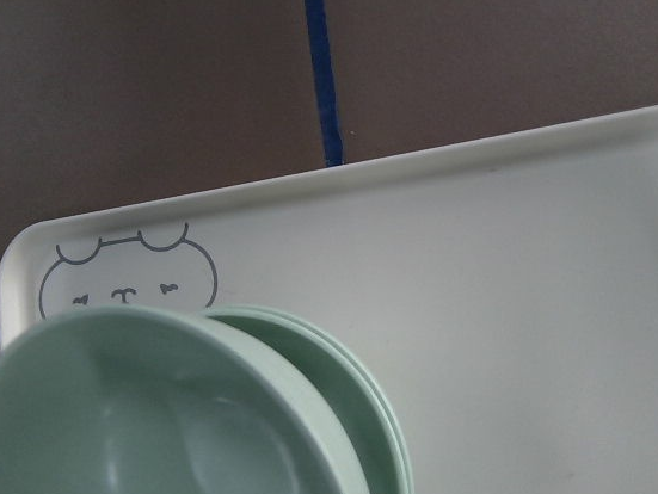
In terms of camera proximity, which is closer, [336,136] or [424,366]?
[424,366]

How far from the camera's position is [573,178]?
24.4 centimetres

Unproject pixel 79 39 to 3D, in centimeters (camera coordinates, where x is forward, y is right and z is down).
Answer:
(32.4, -14.9, -12.4)

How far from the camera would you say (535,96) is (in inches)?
9.97

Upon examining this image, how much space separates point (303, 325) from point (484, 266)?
0.09 metres

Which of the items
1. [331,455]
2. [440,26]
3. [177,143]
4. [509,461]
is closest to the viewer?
[331,455]

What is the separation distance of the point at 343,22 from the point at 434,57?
51mm

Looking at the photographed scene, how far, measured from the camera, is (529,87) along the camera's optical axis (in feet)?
0.83

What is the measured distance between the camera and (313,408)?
19.0cm

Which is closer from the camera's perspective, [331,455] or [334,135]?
[331,455]

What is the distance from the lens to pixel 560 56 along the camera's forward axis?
0.826ft

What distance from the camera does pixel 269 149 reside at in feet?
0.94

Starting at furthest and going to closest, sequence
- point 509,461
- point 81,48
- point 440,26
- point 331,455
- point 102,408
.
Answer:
point 81,48
point 440,26
point 509,461
point 102,408
point 331,455

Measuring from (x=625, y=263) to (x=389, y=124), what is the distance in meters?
0.12

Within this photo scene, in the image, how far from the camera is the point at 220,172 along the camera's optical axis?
29.2cm

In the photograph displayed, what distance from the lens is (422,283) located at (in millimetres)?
257

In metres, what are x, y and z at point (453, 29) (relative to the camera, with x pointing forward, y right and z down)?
(0.266, 0.059, -0.105)

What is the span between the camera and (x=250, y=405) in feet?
0.65

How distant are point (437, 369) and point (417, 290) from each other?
0.04 m

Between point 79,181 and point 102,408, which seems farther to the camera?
point 79,181

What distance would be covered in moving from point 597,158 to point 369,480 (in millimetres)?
174

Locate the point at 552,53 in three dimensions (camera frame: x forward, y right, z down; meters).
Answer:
(0.253, 0.101, -0.088)

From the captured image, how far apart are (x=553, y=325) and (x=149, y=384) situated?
0.551 ft
